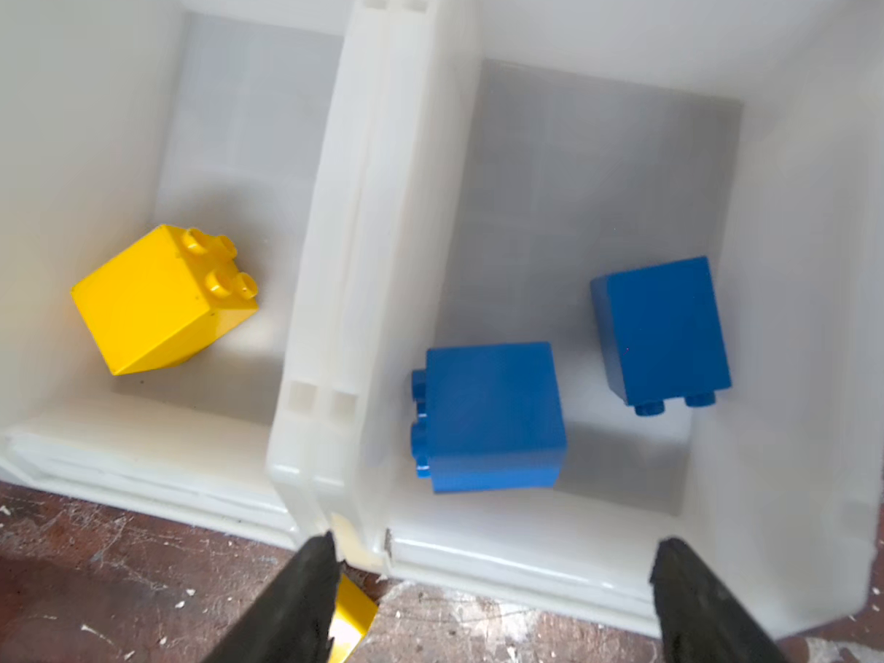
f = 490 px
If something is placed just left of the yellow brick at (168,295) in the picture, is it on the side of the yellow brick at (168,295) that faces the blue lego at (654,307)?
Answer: no
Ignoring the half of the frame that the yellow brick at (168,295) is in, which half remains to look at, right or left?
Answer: right
